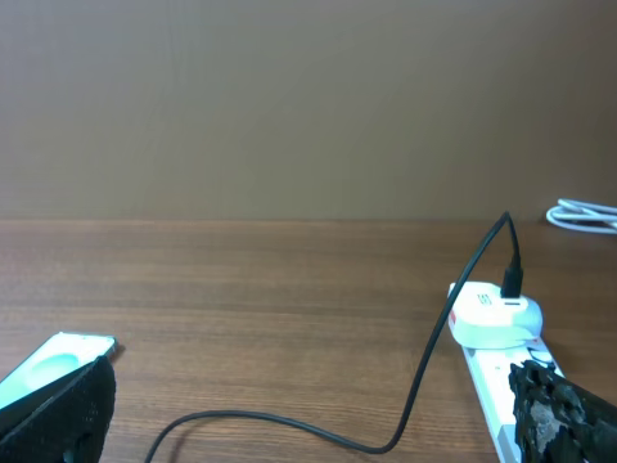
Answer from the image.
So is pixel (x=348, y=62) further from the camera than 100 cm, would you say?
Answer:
no
